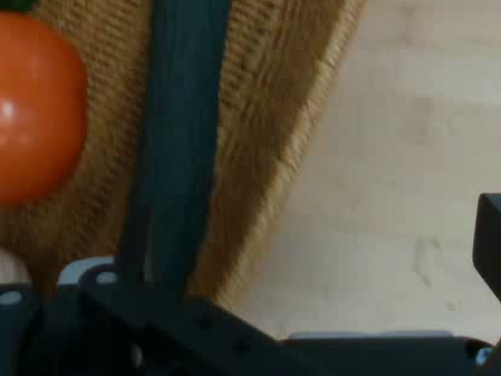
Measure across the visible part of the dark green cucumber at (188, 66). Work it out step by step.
Physical size ≈ 3.5 cm
Opposite edges: (150, 61), (219, 71)
Apparent size = √((219 - 150)² + (71 - 61)²) = 70 px
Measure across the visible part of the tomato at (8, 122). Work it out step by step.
Physical size ≈ 8.7 cm
Opposite edges: (8, 12), (8, 203)
Apparent size = 203 - 12 = 191 px
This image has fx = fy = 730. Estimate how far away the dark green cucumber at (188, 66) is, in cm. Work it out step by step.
Distance from the camera = focal length · physical size / apparent size = 730 · 3.5 / 70 = 36.5 cm
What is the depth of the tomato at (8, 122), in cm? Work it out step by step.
Distance from the camera = focal length · physical size / apparent size = 730 · 8.7 / 191 = 33.3 cm
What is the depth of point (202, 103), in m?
0.36
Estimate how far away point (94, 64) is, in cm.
39.3
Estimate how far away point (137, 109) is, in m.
0.39
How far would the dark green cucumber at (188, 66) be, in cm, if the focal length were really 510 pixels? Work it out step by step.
Distance from the camera = focal length · physical size / apparent size = 510 · 3.5 / 70 = 25.5 cm
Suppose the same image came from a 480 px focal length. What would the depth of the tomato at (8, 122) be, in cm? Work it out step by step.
Distance from the camera = focal length · physical size / apparent size = 480 · 8.7 / 191 = 21.9 cm
